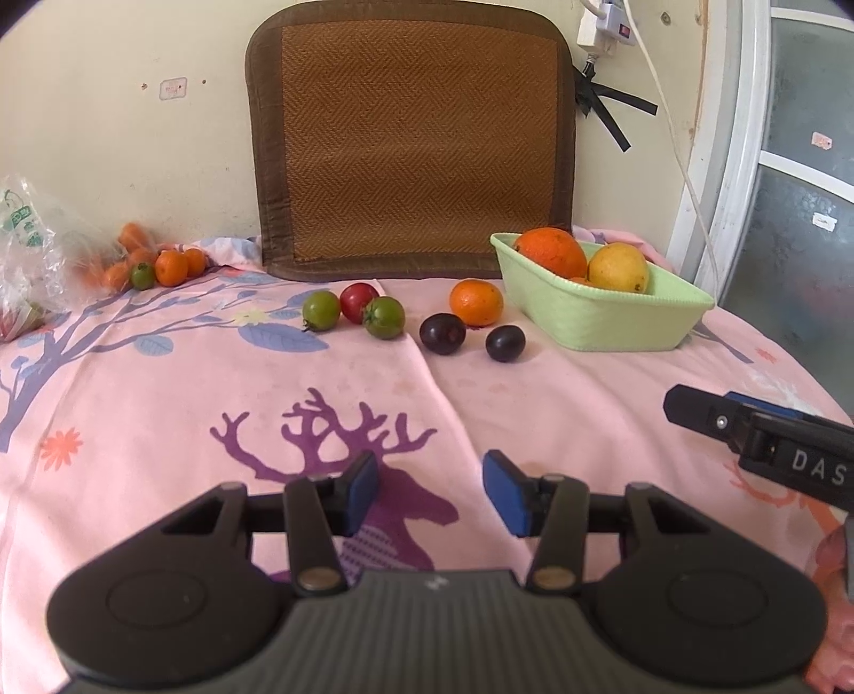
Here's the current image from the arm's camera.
> What's the actual width across the small orange at (475, 302), in cm? Round it. Spell it out.
Four centimetres
> Between the small orange at (475, 302) and the big orange at (550, 246), which is further from where the shot was taken?
The big orange
> Please report the distance between the lens and the pink cloth at (158, 396). Give it in cm. Round it. Spell it out.
Nineteen centimetres
